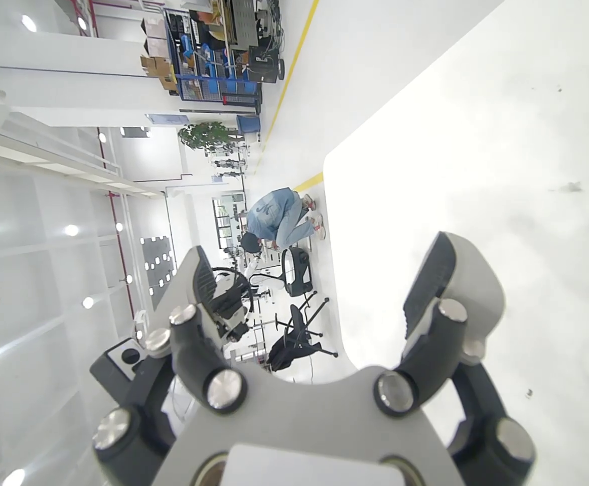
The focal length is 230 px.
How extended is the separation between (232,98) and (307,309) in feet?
14.554

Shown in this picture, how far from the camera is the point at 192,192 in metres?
6.606

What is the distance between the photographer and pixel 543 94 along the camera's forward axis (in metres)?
0.165

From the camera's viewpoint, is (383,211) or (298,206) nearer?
(383,211)

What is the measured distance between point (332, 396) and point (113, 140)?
307.42 inches

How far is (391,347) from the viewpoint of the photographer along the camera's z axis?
17.16 inches

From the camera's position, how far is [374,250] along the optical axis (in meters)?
0.444

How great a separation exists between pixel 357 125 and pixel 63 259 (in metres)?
5.762

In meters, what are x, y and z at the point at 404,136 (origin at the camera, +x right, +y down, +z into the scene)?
(0.167, -0.161, 0.315)

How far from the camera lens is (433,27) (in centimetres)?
93.1

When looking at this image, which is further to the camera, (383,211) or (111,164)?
(111,164)

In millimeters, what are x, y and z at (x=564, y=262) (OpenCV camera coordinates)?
(229, 16, 173)

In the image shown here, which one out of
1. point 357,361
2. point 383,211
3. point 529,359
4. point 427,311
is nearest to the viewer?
point 427,311

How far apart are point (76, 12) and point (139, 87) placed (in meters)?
1.892

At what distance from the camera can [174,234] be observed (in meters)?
6.638

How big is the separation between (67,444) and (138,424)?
6532 mm

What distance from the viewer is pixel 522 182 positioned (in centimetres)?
19.0

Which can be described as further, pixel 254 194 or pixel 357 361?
pixel 254 194

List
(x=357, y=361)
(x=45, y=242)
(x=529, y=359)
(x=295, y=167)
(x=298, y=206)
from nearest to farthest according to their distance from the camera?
1. (x=529, y=359)
2. (x=357, y=361)
3. (x=298, y=206)
4. (x=295, y=167)
5. (x=45, y=242)

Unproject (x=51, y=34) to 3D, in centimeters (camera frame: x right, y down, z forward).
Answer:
(-397.4, -343.7, 379.0)

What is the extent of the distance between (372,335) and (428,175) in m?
0.369

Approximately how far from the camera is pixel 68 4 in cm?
419.6

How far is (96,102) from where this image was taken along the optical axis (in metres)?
4.170
